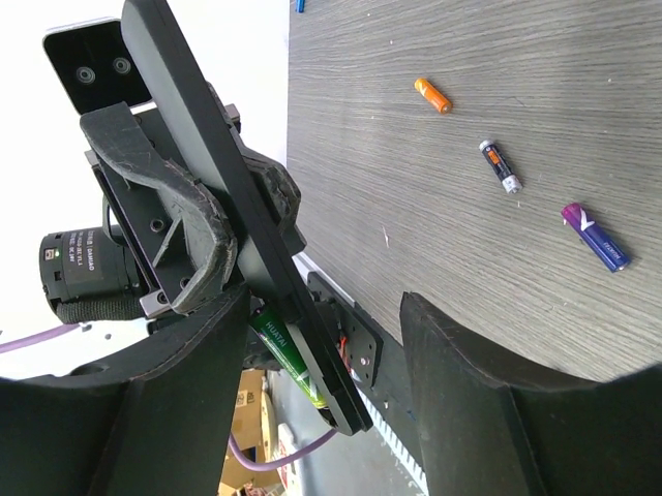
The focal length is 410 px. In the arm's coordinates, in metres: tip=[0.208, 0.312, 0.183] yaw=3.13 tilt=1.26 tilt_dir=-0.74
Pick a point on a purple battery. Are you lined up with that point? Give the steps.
Purple battery: at (595, 237)
Where the gripper would land if it went straight down: (325, 296)
Gap right in the picture ≈ -0.005 m, ignoring height (the point only appears right of the landing spot because of the viewpoint)
Gap up in the picture ≈ 0.012 m
Picture right, in the arm's axes = (cos(yaw), sin(yaw)) = (cos(3.13), sin(3.13)) = (-1.000, 0.012)
Picture up, in the arm's axes = (-sin(yaw), cos(yaw)) = (-0.012, -1.000)
Move = gap right × picture right + gap up × picture up = -0.005 × (-1.000, 0.012) + 0.012 × (-0.012, -1.000) = (0.005, -0.012) m
Target = tip + move = (0.208, 0.312) + (0.005, -0.012) = (0.213, 0.300) m
Length of the move = √(0.005² + (-0.012)²) = 0.013 m
Lined up (within 0.02 m)? 0.013 < 0.02, so yes
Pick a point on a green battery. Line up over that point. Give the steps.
Green battery: at (281, 346)
Where the gripper would land if it went straight down: (325, 296)
Gap right in the picture ≈ 0.003 m
Gap up in the picture ≈ -0.016 m
Picture right, in the arm's axes = (cos(yaw), sin(yaw)) = (cos(3.13), sin(3.13)) = (-1.000, 0.012)
Picture up, in the arm's axes = (-sin(yaw), cos(yaw)) = (-0.012, -1.000)
Move = gap right × picture right + gap up × picture up = 0.003 × (-1.000, 0.012) + (-0.016) × (-0.012, -1.000) = (-0.003, 0.016) m
Target = tip + move = (0.208, 0.312) + (-0.003, 0.016) = (0.205, 0.328) m
Length of the move = √((-0.003)² + 0.016²) = 0.016 m
Already lined up (within 0.02 m)? 0.016 < 0.02, so yes
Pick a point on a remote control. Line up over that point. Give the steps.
Remote control: at (191, 103)
Where the gripper would land if it went straight down: (325, 296)
Gap right in the picture ≈ 0.009 m, ignoring height (the point only appears left of the landing spot because of the viewpoint)
Gap up in the picture ≈ 0.063 m
Picture right, in the arm's axes = (cos(yaw), sin(yaw)) = (cos(3.13), sin(3.13)) = (-1.000, 0.012)
Picture up, in the arm's axes = (-sin(yaw), cos(yaw)) = (-0.012, -1.000)
Move = gap right × picture right + gap up × picture up = 0.009 × (-1.000, 0.012) + 0.063 × (-0.012, -1.000) = (-0.010, -0.063) m
Target = tip + move = (0.208, 0.312) + (-0.010, -0.063) = (0.198, 0.249) m
Length of the move = √((-0.010)² + (-0.063)²) = 0.064 m
Already lined up (within 0.02 m)? 0.064 ≥ 0.02, so no
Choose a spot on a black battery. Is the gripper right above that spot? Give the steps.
Black battery: at (501, 165)
Where the gripper would land if it went straight down: (325, 296)
Gap right in the picture ≈ -0.072 m, ignoring height (the point only appears right of the landing spot because of the viewpoint)
Gap up in the picture ≈ 0.049 m
Picture right, in the arm's axes = (cos(yaw), sin(yaw)) = (cos(3.13), sin(3.13)) = (-1.000, 0.012)
Picture up, in the arm's axes = (-sin(yaw), cos(yaw)) = (-0.012, -1.000)
Move = gap right × picture right + gap up × picture up = -0.072 × (-1.000, 0.012) + 0.049 × (-0.012, -1.000) = (0.071, -0.050) m
Target = tip + move = (0.208, 0.312) + (0.071, -0.050) = (0.279, 0.262) m
Length of the move = √(0.071² + (-0.050)²) = 0.087 m
Lined up (within 0.02 m)? 0.087 ≥ 0.02, so no
